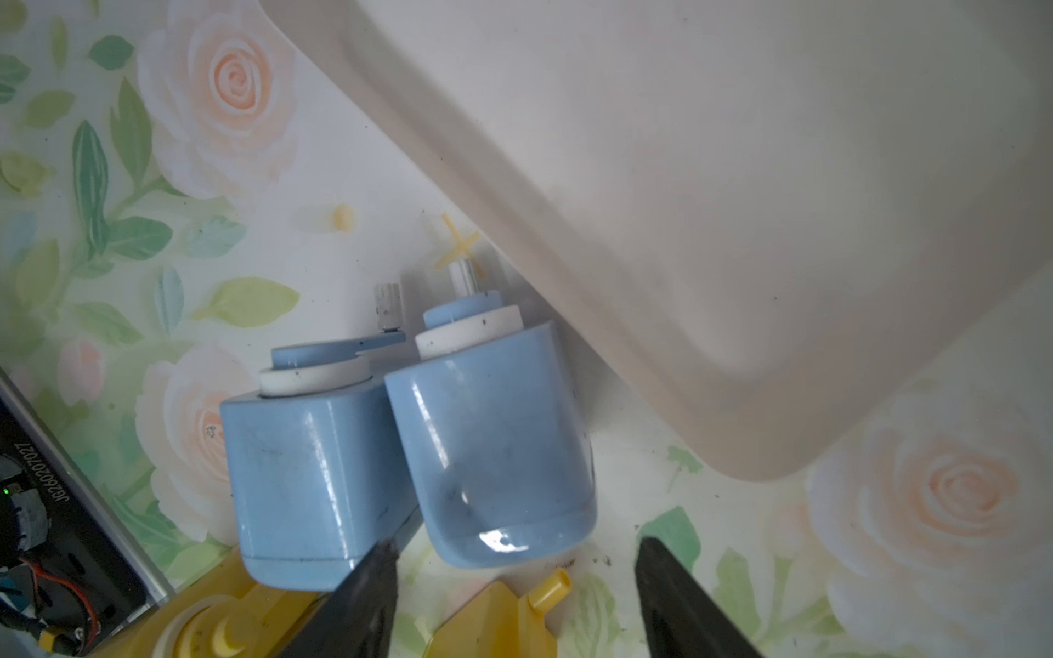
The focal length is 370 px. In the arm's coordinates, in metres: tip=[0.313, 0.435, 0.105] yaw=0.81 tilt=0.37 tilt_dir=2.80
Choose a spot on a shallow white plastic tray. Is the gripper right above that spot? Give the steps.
Shallow white plastic tray: pixel (741, 228)
Going straight down, the gripper lands at: (526, 521)
Error right in the image ≈ 0.081 m
Error up in the image ≈ 0.088 m
Image right, in the arm's axes = (cos(yaw), sin(yaw)) = (cos(0.81), sin(0.81)) = (0.689, 0.724)
Image up, in the arm's axes = (-sin(yaw), cos(yaw)) = (-0.724, 0.689)
Move = error right × image right + error up × image up = 0.081 × (0.689, 0.724) + 0.088 × (-0.724, 0.689) = (-0.008, 0.119) m
New position = tip + move = (0.313, 0.435) + (-0.008, 0.119) = (0.305, 0.554) m
Length of the move = √((-0.008)² + 0.119²) = 0.119 m
Lined up (within 0.02 m)? 0.119 ≥ 0.02, so no
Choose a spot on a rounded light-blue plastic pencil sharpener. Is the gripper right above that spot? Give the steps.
Rounded light-blue plastic pencil sharpener: pixel (491, 444)
Going straight down, the gripper lands at: (526, 521)
Error right in the image ≈ -0.012 m
Error up in the image ≈ 0.021 m
Image right, in the arm's axes = (cos(yaw), sin(yaw)) = (cos(0.81), sin(0.81)) = (0.689, 0.724)
Image up, in the arm's axes = (-sin(yaw), cos(yaw)) = (-0.724, 0.689)
Move = error right × image right + error up × image up = -0.012 × (0.689, 0.724) + 0.021 × (-0.724, 0.689) = (-0.023, 0.006) m
New position = tip + move = (0.313, 0.435) + (-0.023, 0.006) = (0.290, 0.441) m
Length of the move = √((-0.023)² + 0.006²) = 0.024 m
Lined up (within 0.02 m)? 0.024 ≥ 0.02, so no
